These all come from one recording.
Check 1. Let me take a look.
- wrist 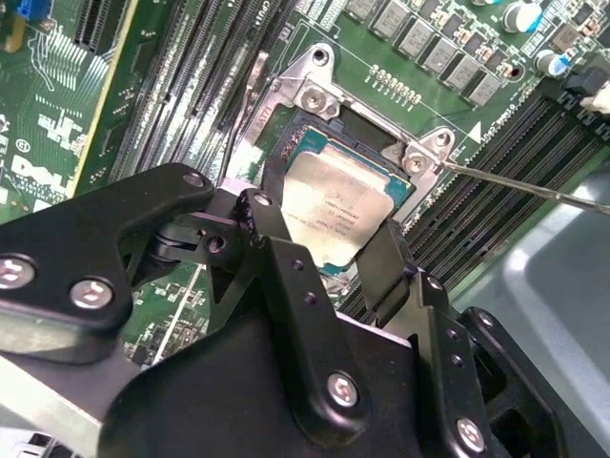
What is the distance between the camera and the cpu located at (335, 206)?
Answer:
14.4 cm.
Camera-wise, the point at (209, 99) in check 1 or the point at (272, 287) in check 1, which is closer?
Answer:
The point at (272, 287) in check 1.
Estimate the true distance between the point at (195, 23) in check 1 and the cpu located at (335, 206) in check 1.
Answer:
Best guess: 7.9 cm.
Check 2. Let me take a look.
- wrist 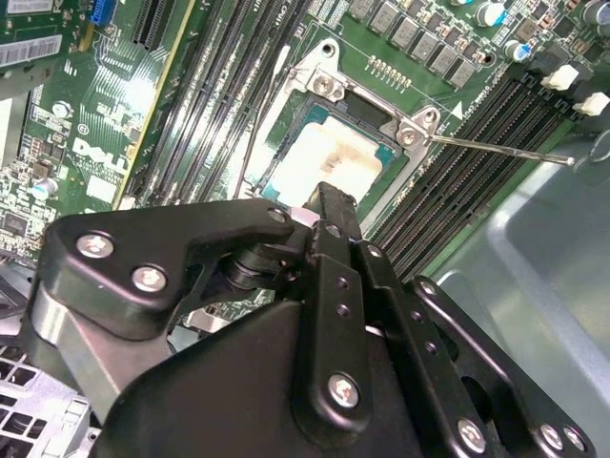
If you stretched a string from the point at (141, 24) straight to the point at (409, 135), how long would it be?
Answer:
It's about 12.3 cm.
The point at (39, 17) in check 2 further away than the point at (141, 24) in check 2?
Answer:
No
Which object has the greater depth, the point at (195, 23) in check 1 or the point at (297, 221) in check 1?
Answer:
Farther: the point at (297, 221) in check 1
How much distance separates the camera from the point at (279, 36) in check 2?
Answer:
It's 15.8 cm away.
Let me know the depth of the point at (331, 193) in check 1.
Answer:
I'd estimate 14.1 cm.
